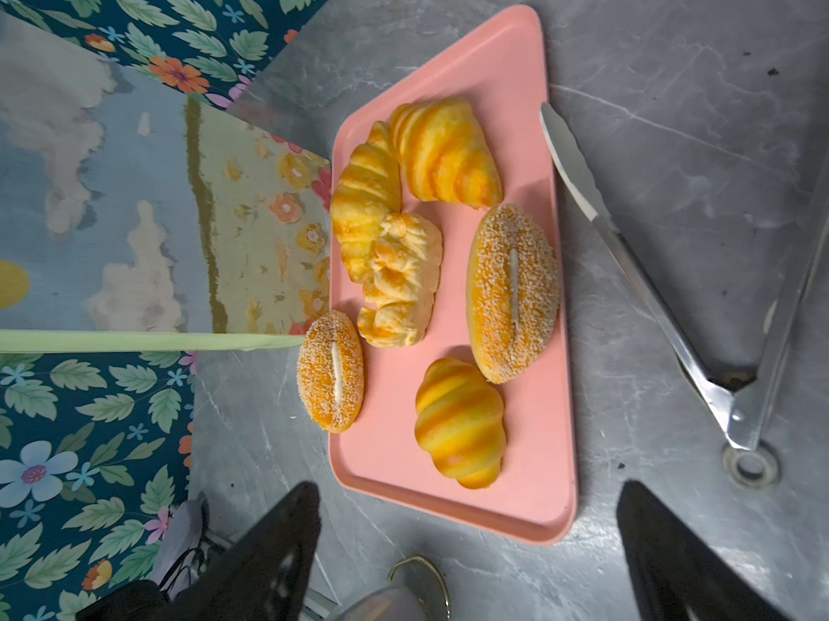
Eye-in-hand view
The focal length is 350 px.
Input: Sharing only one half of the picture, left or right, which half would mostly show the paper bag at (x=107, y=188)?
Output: Left.
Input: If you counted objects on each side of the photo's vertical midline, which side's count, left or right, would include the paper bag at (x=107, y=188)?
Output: Left.
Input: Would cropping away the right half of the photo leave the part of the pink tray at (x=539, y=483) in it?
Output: No.
